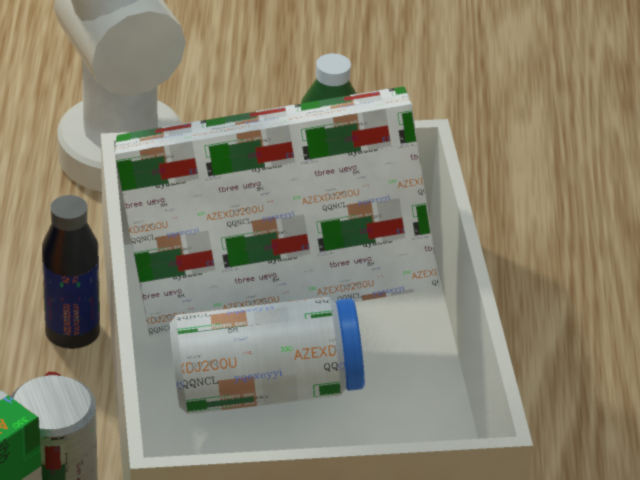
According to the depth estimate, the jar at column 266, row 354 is 6.4 feet from the camera.
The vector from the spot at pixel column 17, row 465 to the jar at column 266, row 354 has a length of 0.8 feet.
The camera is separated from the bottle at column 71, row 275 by 6.7 feet.
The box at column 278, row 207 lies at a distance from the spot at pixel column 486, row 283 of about 0.6 feet.
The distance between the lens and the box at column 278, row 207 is 6.6 feet.
